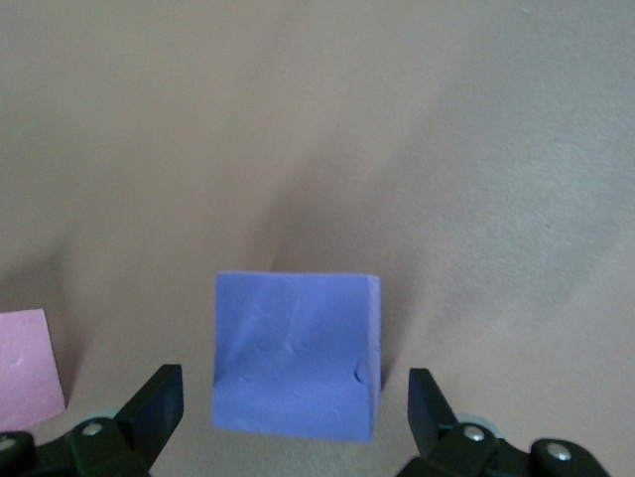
Going straight to the purple block at x=296, y=373 from the pink block at x=32, y=397, does the wrist move toward the image's left or right side?

right

From the camera's angle, does the purple block at x=296, y=373 head right if it's pushed away from the pink block at x=32, y=397?

yes

Is it false that the pink block at x=32, y=397 is closer to the camera than the purple block at x=296, y=373?

yes

